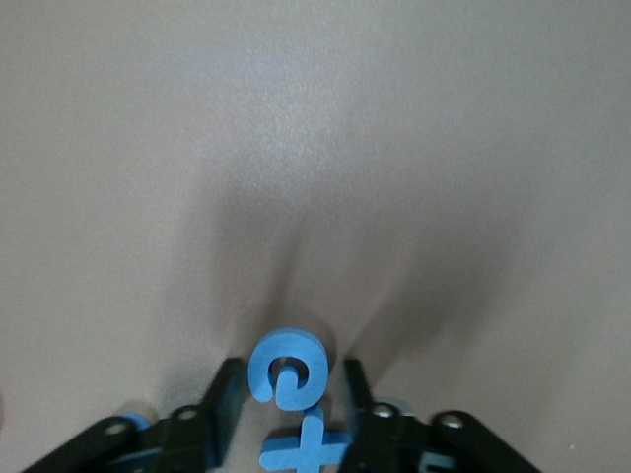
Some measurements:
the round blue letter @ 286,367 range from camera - 14.8 cm
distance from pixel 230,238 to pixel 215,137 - 3.8 cm
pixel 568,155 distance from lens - 14.1 cm
